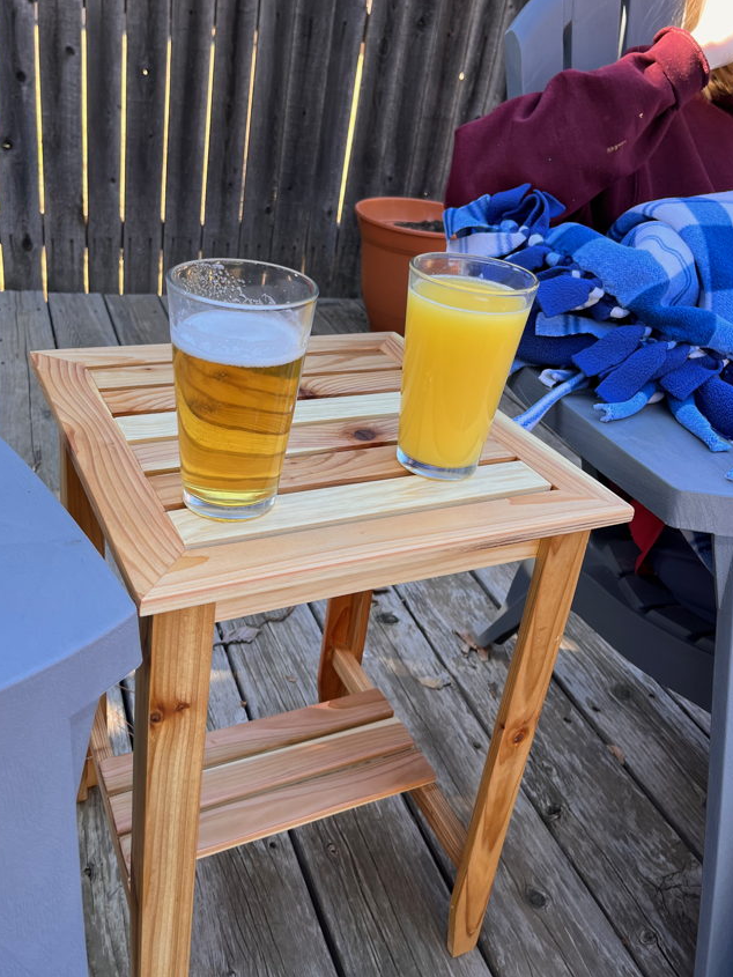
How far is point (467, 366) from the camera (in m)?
0.711
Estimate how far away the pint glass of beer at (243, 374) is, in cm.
59.9
